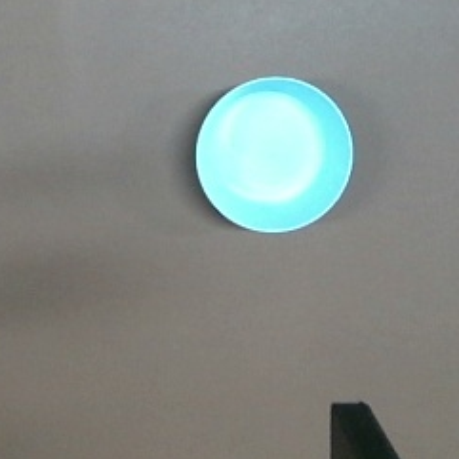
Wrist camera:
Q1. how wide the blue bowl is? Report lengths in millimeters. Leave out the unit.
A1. 121

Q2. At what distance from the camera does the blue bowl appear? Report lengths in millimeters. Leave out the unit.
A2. 602

